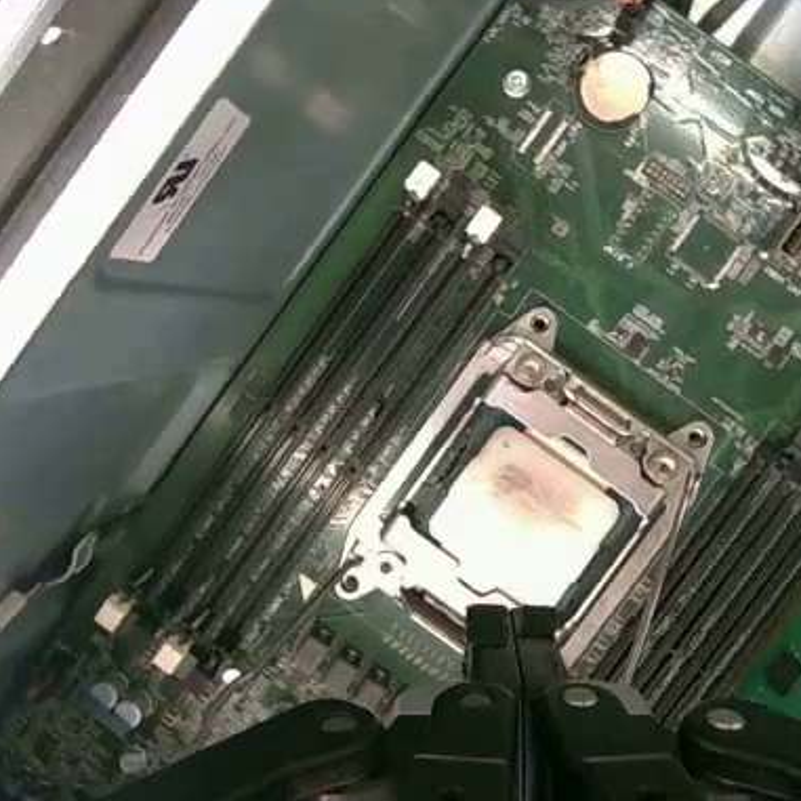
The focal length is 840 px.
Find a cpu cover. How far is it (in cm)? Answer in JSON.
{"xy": [574, 408], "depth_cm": 23.5}
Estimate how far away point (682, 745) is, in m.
0.109
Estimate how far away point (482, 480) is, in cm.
23.4
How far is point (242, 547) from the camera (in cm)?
24.0
